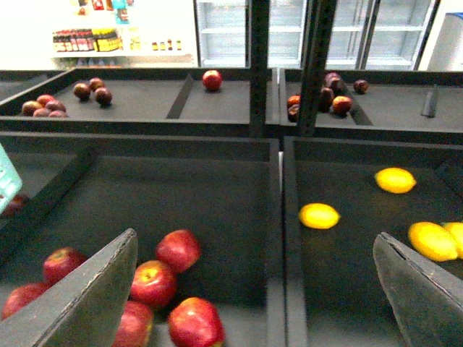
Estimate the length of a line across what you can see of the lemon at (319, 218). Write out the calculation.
True size ≈ 5.9 cm
Edge pixels: (319, 203), (319, 229)
Apparent size = 229 - 203 = 26 px
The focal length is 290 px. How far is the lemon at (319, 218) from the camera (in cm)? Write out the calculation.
Depth = focal length × true size / apparent size = 290 × 5.9 / 26 = 65.8 cm
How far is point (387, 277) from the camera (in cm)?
9.2
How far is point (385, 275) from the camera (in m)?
0.093
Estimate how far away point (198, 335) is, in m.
0.403
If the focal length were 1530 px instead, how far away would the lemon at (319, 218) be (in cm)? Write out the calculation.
Depth = focal length × true size / apparent size = 1530 × 5.9 / 26 = 347.2 cm
